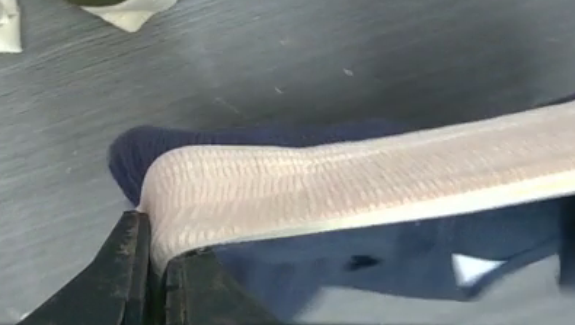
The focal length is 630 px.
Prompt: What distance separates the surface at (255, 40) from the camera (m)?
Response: I'd say 0.300 meters.

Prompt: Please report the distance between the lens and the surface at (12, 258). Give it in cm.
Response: About 29.1 centimeters.

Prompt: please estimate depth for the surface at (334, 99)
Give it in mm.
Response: Close to 310 millimeters.

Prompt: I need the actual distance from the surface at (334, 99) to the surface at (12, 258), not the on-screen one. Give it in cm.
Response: It's about 17.5 centimeters.

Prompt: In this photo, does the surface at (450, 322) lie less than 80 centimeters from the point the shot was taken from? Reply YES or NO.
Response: YES

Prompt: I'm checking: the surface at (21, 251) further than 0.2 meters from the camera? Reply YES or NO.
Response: YES

